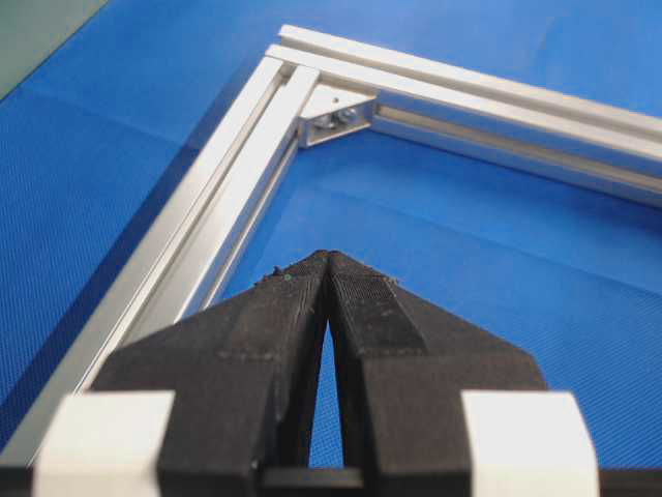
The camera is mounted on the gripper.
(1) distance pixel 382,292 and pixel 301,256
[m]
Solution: 0.166 meters.
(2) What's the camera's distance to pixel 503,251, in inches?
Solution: 11.4 inches.
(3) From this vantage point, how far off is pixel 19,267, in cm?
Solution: 26.6 centimeters.
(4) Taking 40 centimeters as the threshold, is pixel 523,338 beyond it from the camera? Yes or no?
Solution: No.
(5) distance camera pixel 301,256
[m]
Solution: 0.279 meters.
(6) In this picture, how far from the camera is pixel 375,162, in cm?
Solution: 31.8 centimeters.
